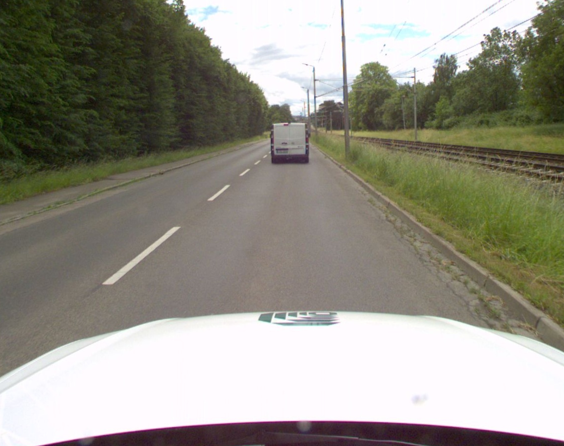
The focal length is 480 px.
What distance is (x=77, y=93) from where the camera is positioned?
20933 mm

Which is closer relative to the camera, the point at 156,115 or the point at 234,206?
the point at 234,206

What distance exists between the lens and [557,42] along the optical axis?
113 ft

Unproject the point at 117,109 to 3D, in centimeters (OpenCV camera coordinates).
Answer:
(-936, -638, 2688)

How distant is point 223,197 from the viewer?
10844 millimetres

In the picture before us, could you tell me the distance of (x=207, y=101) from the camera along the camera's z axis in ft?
153

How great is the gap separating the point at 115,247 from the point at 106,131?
19.4 m

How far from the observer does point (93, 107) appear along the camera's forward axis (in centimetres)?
2242

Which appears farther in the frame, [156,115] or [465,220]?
[156,115]

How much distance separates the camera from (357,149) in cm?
2084

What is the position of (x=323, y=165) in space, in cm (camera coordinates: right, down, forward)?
(173, -239, 1991)

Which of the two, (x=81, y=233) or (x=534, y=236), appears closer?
(x=534, y=236)

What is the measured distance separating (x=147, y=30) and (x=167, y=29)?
4627 mm

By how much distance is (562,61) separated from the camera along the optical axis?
3445 centimetres

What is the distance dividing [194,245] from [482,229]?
12.9 ft

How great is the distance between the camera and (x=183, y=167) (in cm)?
2206

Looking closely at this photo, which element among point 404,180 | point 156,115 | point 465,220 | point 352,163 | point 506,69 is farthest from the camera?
point 506,69

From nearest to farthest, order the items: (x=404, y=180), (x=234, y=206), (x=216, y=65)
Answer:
(x=234, y=206) → (x=404, y=180) → (x=216, y=65)

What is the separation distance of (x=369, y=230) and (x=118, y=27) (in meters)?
20.4

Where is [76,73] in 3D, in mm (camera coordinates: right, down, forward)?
(-8708, -6217, 19718)

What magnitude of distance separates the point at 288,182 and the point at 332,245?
757cm

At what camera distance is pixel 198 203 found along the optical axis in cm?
1021

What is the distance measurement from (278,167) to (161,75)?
15.5 m
